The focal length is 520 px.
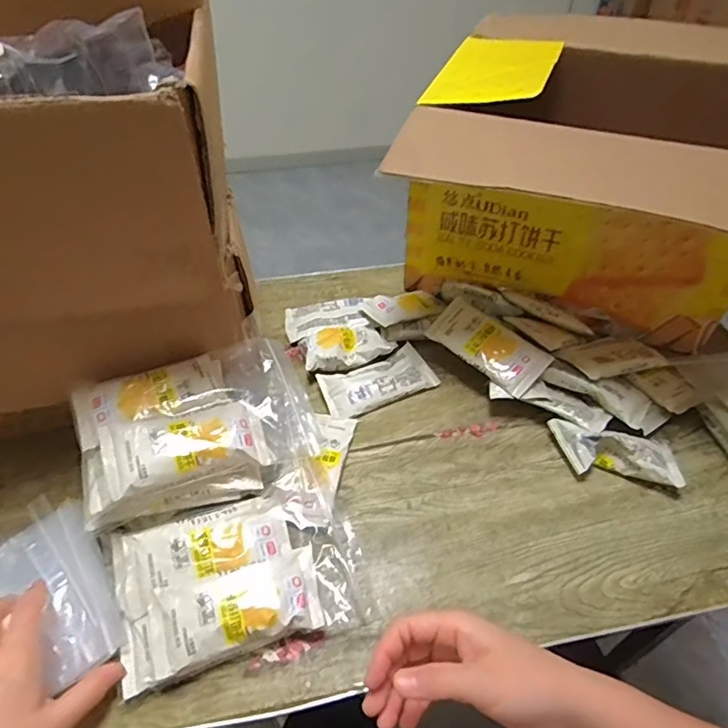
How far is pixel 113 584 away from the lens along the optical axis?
0.452 m

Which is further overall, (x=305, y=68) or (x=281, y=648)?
(x=305, y=68)

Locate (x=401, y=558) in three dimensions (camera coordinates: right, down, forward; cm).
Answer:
(3.6, 18.2, 48.1)

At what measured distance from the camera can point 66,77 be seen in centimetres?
36.8

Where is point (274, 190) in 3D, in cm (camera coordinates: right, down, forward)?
(-37.1, -71.7, 221.5)

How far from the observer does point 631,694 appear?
0.338 metres

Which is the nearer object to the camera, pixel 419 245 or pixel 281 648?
pixel 281 648

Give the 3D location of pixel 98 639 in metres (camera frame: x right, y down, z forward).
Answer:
(-0.216, 0.224, 0.423)

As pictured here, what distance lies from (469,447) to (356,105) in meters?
1.686

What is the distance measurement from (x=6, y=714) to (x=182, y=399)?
0.254 m

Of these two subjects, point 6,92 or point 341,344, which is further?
point 341,344

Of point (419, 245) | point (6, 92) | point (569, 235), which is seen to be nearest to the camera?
point (6, 92)

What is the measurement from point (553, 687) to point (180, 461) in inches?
13.02

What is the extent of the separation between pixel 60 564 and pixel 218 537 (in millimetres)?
146

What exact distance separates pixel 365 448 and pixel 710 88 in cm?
61.0

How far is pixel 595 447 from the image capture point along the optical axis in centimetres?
53.6

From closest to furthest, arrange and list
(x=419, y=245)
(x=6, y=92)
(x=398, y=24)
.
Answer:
(x=6, y=92)
(x=419, y=245)
(x=398, y=24)

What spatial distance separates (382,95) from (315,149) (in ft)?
1.004

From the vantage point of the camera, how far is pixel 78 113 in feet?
1.103

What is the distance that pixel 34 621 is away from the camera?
1.279ft

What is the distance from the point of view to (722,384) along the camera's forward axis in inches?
22.55

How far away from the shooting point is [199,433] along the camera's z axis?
46.8cm

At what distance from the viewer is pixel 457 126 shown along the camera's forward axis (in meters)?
0.540
